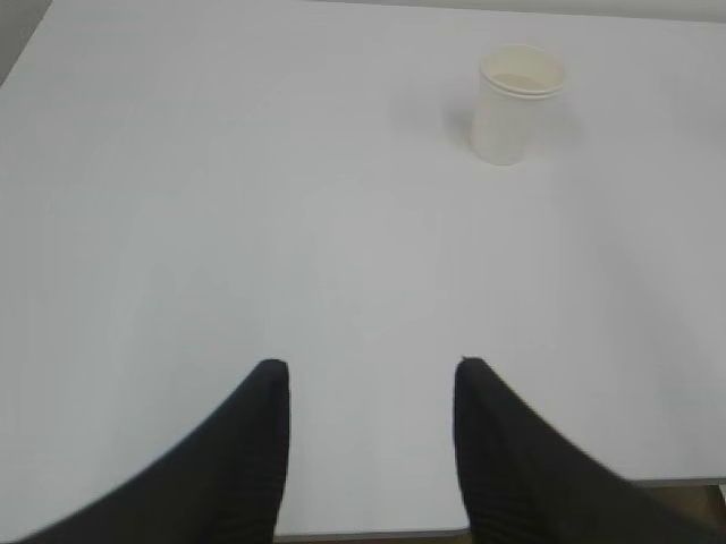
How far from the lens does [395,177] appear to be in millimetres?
501

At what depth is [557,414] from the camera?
1.186ft

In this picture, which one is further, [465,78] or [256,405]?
[465,78]

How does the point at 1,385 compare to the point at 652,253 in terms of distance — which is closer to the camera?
the point at 1,385

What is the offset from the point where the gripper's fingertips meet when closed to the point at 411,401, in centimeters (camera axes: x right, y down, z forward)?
(2.9, 6.4, 24.1)

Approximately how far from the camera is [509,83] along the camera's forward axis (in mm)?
509

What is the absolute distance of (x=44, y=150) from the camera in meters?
0.49

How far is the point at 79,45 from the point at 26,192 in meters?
0.22

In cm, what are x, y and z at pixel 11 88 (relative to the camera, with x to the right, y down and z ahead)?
(-33.6, -15.7, 53.9)

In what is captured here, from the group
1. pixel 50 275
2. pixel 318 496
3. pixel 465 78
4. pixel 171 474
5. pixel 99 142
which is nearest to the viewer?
pixel 171 474

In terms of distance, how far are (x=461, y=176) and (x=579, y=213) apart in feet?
0.35

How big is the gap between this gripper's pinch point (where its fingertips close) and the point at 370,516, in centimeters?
22.7

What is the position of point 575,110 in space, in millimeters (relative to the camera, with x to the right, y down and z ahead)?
(220, -148, 582)

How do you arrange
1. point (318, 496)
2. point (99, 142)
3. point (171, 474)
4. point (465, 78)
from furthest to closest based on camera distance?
point (465, 78) → point (99, 142) → point (318, 496) → point (171, 474)

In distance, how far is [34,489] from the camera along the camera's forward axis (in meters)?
0.31

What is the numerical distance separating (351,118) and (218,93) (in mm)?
135

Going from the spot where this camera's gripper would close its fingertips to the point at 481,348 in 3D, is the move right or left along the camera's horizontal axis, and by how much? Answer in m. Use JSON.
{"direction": "right", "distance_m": 0.080}

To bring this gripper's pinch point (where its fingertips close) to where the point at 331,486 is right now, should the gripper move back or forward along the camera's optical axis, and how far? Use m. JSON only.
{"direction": "forward", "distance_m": 0.203}

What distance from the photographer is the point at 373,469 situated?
33.2 cm

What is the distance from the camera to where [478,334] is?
397mm

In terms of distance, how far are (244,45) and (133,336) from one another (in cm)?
37.0

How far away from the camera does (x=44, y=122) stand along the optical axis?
50.9 centimetres

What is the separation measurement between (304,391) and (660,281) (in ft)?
0.95

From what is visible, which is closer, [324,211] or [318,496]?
[318,496]

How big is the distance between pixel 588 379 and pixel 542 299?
67mm

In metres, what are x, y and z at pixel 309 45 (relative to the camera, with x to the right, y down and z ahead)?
(-0.060, -0.232, 0.626)

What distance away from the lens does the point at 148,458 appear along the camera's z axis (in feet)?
1.08
